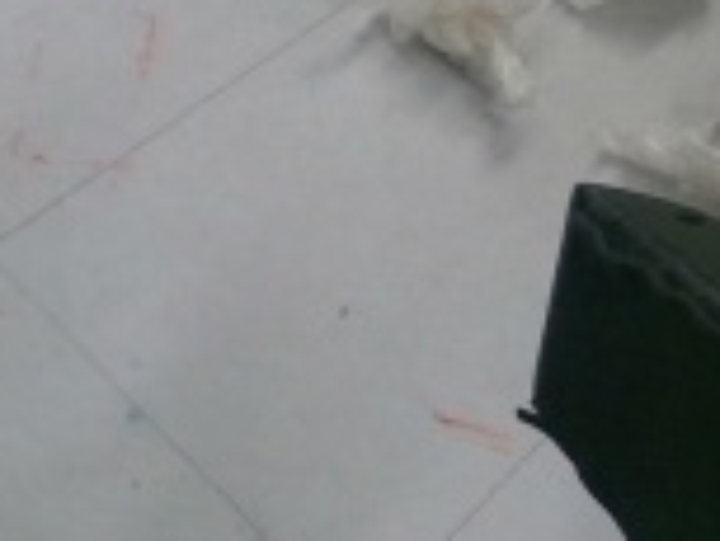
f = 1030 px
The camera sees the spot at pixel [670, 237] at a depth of 4.0 inches.
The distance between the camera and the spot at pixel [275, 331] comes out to 7.3 inches.
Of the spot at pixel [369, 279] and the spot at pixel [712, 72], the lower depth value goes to the spot at pixel [369, 279].
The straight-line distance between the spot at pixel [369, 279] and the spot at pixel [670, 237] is 3.9 inches.
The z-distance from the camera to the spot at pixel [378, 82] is 8.8 inches.
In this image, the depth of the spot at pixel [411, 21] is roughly 8.9 inches.
